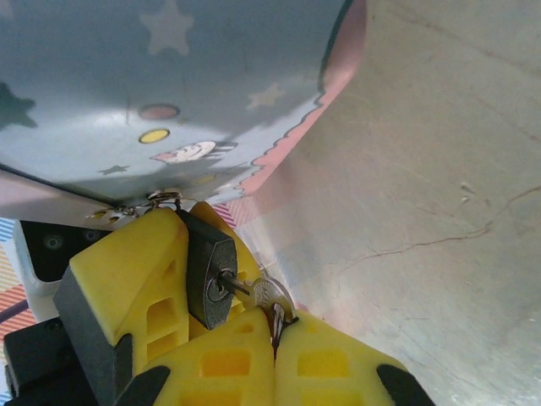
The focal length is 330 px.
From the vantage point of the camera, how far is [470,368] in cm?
10.9

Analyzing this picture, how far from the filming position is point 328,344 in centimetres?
7.2

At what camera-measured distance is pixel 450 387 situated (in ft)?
0.421

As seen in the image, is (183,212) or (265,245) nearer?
(183,212)

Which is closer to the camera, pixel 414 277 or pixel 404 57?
pixel 404 57

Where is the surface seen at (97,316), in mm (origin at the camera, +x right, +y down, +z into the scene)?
(-51, 34, 99)

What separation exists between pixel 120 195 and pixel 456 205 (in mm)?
97

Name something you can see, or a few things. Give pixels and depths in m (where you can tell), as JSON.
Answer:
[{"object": "small dark padlock", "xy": [209, 271], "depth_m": 0.107}, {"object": "pale-blue cartoon tin", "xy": [169, 85]}, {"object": "silver key", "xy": [270, 296], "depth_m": 0.088}]

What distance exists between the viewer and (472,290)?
9.1cm

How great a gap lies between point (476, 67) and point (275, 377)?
69 mm

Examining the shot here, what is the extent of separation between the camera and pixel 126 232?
110mm

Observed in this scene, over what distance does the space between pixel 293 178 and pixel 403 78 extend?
0.115 meters

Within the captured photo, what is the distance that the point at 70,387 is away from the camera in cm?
12.8

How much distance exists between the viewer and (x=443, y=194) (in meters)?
0.085

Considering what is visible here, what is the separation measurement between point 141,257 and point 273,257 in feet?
0.978

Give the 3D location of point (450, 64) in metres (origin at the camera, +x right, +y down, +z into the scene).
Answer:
(0.037, -0.028, 0.066)

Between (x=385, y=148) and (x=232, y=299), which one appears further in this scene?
(x=232, y=299)

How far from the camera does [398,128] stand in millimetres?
89
